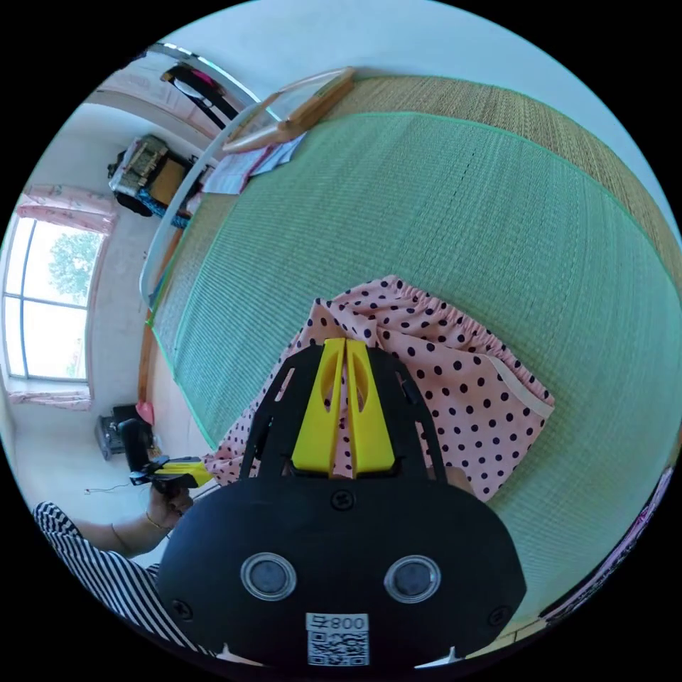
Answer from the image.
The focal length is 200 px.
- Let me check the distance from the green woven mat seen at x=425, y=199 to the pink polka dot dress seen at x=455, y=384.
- 278mm
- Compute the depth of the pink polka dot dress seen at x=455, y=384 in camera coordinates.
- 211mm
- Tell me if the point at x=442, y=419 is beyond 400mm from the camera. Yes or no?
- no
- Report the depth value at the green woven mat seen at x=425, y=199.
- 247mm
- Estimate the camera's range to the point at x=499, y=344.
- 194mm
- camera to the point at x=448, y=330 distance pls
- 219mm
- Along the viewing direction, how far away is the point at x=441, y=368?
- 215mm
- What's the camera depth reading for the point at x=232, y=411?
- 382mm
